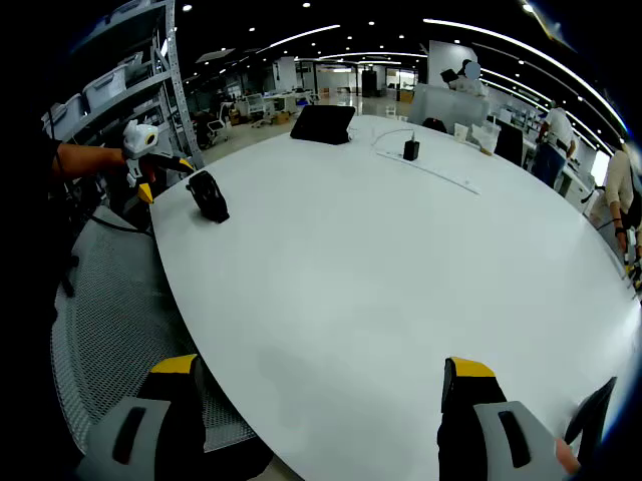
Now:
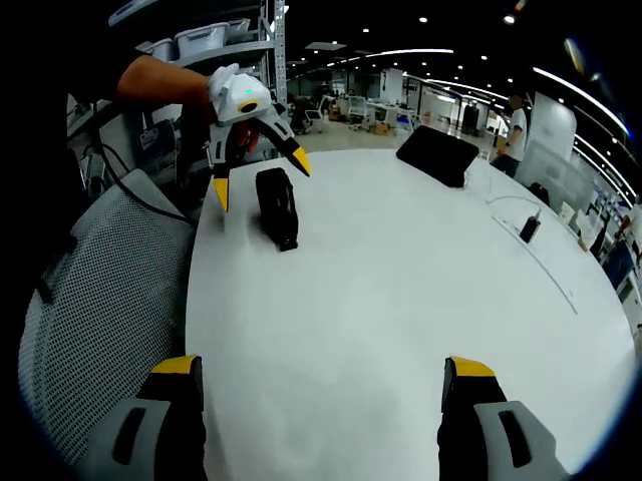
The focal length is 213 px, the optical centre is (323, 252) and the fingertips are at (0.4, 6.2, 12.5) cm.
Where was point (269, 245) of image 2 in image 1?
[209, 223]
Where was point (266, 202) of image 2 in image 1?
[200, 196]
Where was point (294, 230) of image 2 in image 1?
[224, 207]
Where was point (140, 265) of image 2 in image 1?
[125, 263]
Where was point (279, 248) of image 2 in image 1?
[217, 222]
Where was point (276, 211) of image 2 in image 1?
[208, 199]
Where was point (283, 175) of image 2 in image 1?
[206, 174]
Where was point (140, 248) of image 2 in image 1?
[121, 253]
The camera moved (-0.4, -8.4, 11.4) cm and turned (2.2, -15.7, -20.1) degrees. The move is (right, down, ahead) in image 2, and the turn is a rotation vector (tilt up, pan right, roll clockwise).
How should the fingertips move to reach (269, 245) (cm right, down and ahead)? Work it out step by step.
Same point in image 1: (209, 223)
Lens distortion: too large to triangulate
Depth ≈ 26.8 cm
Right of the camera ≈ -6.9 cm
Down from the camera ≈ -1.0 cm
From the fingertips = (right, down, depth) - fingertips = (-6.9, -1.0, 26.8) - (0.4, 6.2, 12.5) = (-7.3, -7.2, 14.3) cm
Between the fingers? no
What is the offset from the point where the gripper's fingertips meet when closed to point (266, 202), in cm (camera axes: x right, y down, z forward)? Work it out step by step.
Same point in image 1: (200, 196)
Lens distortion: too large to triangulate
Depth ≈ 27.3 cm
Right of the camera ≈ -7.6 cm
Down from the camera ≈ -6.7 cm
From the fingertips = (right, down, depth) - fingertips = (-7.6, -6.7, 27.3) - (0.4, 6.2, 12.5) = (-8.0, -12.9, 14.8) cm
Between the fingers? no
